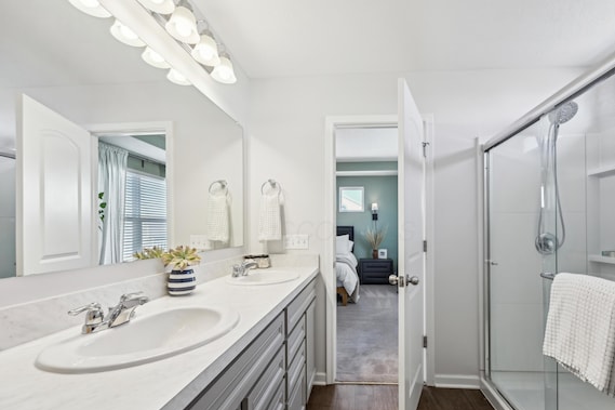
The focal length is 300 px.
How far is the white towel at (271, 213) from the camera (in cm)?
217.0
